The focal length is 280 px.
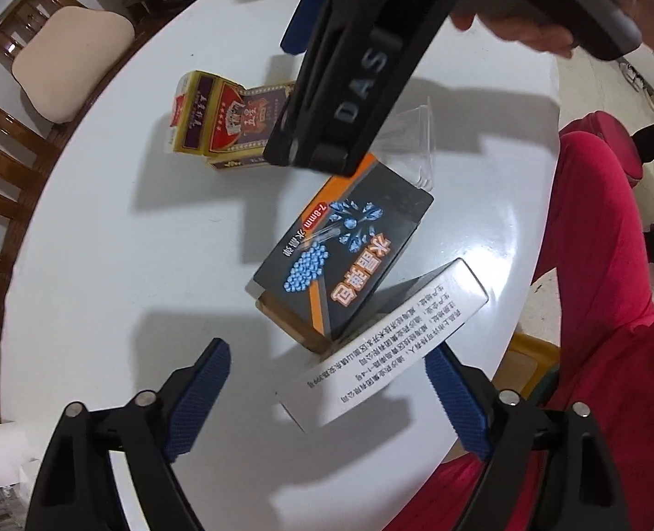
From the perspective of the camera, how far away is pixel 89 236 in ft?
0.59

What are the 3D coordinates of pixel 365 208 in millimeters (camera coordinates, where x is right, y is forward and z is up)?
(19, 135, 28)

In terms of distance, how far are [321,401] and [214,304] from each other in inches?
3.91

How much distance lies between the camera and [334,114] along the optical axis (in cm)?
6.7

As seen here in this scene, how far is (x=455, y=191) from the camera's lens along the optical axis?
161 mm

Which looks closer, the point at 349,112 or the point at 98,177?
the point at 349,112

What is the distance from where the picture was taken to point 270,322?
0.513 feet

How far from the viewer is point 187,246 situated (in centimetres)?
16.8

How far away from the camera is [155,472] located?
4.2cm

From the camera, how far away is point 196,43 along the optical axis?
0.21m

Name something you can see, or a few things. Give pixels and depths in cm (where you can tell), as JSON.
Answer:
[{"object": "dark gel-ball box", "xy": [344, 258], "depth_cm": 13.2}, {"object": "clear plastic tray", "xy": [415, 139]}]

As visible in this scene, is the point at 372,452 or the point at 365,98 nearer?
the point at 365,98

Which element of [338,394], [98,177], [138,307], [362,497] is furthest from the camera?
[98,177]

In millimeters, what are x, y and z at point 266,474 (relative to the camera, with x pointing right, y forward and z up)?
(-38, 141, -133)

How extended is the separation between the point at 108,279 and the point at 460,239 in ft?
0.82

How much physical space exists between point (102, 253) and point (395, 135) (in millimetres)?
238

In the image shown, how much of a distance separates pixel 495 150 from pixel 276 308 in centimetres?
18.3

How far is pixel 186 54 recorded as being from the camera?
0.21m
